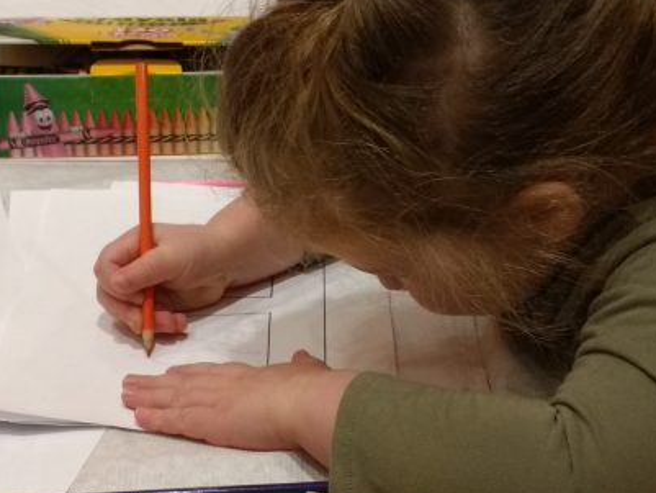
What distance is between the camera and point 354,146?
57cm

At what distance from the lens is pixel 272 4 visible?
2.07 ft

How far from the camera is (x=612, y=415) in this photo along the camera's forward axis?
0.54m

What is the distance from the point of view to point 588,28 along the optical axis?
56cm

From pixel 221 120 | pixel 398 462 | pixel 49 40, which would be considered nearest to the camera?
pixel 398 462

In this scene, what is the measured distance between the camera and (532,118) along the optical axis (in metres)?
0.56

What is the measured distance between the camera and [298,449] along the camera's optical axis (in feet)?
2.00

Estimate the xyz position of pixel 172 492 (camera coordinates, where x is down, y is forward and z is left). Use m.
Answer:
(0.12, 0.55, 0.07)

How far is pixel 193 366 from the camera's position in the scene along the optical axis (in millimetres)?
663

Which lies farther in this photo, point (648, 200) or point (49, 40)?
point (49, 40)

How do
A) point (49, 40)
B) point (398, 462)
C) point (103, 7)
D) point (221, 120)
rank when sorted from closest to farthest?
point (398, 462) < point (221, 120) < point (49, 40) < point (103, 7)

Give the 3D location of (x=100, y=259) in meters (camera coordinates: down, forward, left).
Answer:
(0.01, 0.73, 0.14)

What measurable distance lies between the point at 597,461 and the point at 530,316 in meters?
0.15

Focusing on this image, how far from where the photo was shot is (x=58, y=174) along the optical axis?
894 mm

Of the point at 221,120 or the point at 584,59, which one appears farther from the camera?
the point at 221,120

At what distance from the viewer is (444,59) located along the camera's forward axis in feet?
1.79

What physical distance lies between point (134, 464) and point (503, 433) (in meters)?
0.20

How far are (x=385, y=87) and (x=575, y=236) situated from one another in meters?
0.15

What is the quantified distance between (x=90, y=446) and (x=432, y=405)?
0.19 metres

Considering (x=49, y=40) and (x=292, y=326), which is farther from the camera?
(x=49, y=40)

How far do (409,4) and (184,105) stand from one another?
373 mm

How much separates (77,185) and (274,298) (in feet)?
0.69

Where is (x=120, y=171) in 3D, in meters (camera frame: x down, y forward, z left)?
(-0.06, 0.90, 0.16)
